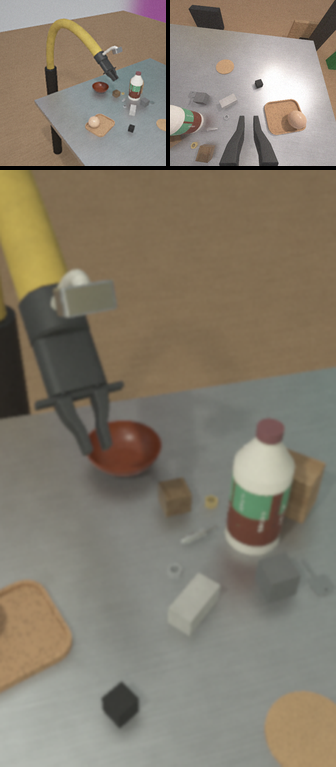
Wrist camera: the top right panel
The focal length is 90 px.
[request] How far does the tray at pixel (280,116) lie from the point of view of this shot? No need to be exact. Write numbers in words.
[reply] Thirteen inches
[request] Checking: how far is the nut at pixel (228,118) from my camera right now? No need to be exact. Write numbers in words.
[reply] Twelve inches
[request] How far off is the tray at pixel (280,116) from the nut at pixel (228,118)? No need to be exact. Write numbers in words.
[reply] Seven inches
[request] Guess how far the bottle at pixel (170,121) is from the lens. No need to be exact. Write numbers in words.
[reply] Seven inches
